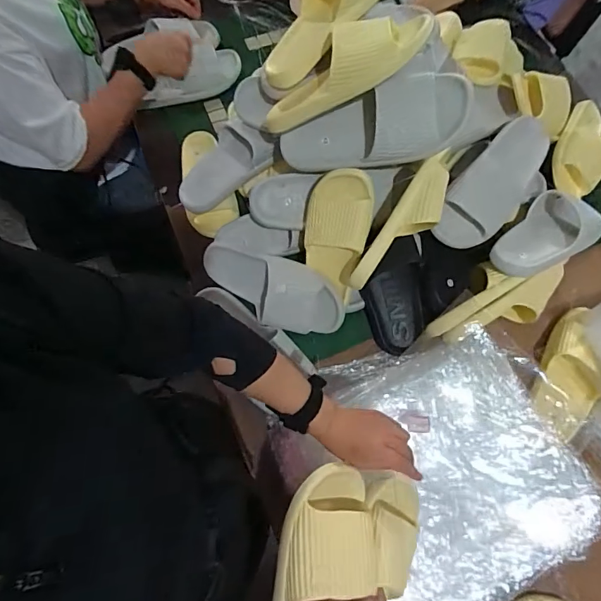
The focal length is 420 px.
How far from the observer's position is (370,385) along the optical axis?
705 millimetres

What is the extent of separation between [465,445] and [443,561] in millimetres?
166

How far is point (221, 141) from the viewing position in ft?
2.704

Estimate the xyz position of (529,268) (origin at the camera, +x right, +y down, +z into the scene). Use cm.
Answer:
(36.0, -5.0, 65.7)

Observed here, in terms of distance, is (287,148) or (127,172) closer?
(287,148)

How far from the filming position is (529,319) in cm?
72.9

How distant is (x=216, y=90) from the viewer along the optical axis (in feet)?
2.888

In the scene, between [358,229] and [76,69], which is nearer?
[358,229]

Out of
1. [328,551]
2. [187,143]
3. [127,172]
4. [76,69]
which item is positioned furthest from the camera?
[127,172]

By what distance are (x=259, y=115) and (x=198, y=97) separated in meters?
0.278

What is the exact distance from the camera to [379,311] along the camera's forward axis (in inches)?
28.72

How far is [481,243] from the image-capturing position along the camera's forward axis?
69.9cm

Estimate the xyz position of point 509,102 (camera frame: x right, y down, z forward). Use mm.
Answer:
(378, -358, 754)

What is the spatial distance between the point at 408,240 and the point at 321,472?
38.9 cm

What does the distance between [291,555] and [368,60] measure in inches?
23.46

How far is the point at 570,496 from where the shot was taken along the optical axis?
609 mm

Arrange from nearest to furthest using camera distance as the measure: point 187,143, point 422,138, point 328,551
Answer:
point 328,551, point 422,138, point 187,143

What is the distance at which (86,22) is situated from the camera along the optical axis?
2.543 ft

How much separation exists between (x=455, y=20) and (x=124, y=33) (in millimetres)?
704

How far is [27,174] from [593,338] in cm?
115.7

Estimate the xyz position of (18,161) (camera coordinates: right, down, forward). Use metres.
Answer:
(-0.598, -0.295, 0.881)

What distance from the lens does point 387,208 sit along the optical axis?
61.9 cm

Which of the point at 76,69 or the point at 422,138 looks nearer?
the point at 422,138
